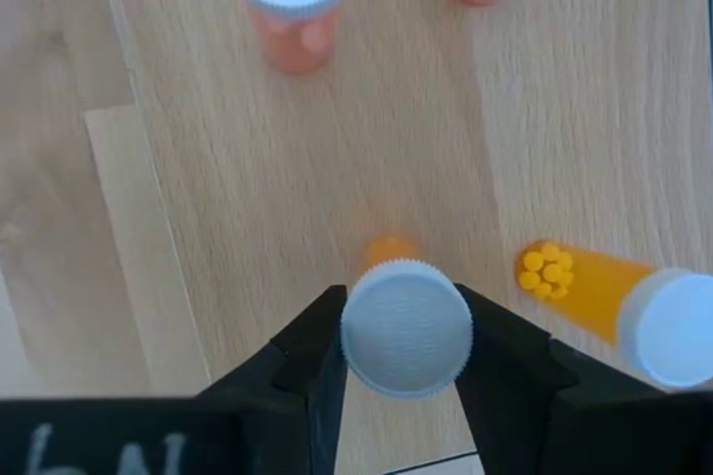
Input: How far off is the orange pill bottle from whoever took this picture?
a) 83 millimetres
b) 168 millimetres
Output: a) 83 millimetres
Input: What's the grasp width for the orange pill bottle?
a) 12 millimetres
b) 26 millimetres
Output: b) 26 millimetres
